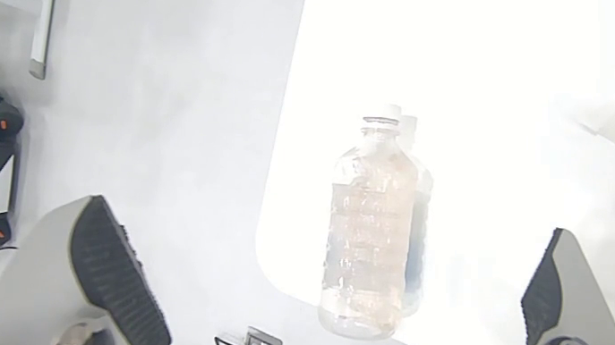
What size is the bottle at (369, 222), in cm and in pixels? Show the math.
Physical size ~ 19.3 cm
Edge pixels: (357, 338), (383, 106)
Size in pixels = sqrt((383 - 357)**2 + (338 - 106)**2) = 233 px
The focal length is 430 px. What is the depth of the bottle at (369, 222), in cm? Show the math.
Depth = focal length * physical size / size in pixels = 430 * 19.3 / 233 = 35.6 cm
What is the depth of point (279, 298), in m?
1.142
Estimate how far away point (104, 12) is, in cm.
137.9
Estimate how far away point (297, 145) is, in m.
0.405
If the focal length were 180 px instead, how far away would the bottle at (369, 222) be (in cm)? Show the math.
Depth = focal length * physical size / size in pixels = 180 * 19.3 / 233 = 14.9 cm
